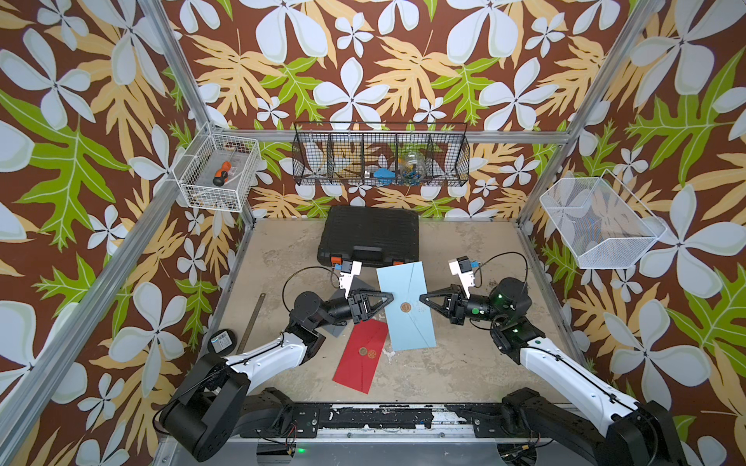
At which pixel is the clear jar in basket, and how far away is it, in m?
(413, 173), 0.975 m
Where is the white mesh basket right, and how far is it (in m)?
(604, 226), 0.827 m
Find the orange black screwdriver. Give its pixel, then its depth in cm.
(220, 175), 81.1 cm
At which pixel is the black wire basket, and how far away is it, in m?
(377, 153), 0.993 m
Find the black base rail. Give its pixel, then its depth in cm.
(481, 420), 74.9 cm
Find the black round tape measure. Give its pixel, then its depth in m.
(222, 343), 0.875 m
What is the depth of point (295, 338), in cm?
62.1
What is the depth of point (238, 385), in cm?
43.2
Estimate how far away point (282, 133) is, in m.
0.95
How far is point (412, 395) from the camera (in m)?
0.81
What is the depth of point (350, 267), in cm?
67.0
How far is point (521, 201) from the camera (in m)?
1.20
